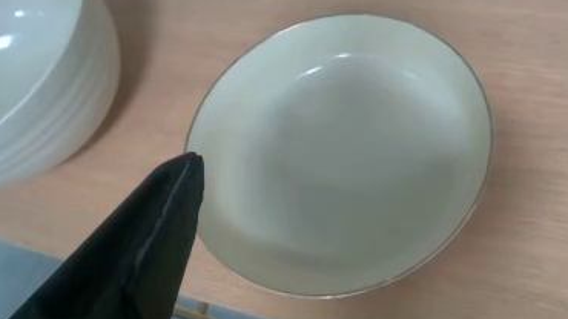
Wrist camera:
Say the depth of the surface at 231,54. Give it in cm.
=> Approx. 31.3 cm
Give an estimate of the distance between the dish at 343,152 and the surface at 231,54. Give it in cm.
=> Approx. 10.2 cm
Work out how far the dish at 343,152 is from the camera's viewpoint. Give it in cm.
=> Approx. 25.6 cm
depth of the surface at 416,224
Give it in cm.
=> Approx. 22.4 cm
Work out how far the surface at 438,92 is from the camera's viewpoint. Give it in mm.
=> Approx. 251 mm
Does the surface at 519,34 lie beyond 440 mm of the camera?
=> No
